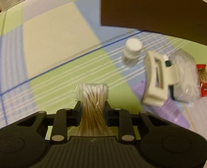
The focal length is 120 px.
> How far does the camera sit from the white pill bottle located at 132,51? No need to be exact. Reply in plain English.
Maybe 16 cm.
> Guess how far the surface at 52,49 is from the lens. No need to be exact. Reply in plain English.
Close to 20 cm.
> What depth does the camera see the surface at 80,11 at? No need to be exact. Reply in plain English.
Close to 24 cm.
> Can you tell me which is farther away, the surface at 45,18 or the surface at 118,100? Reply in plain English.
The surface at 45,18 is further.
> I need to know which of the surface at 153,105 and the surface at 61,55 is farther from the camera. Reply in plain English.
The surface at 61,55 is the farther one.
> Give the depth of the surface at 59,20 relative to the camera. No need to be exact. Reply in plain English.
Maybe 23 cm.
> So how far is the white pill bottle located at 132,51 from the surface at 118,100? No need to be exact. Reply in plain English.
Roughly 7 cm in a straight line.
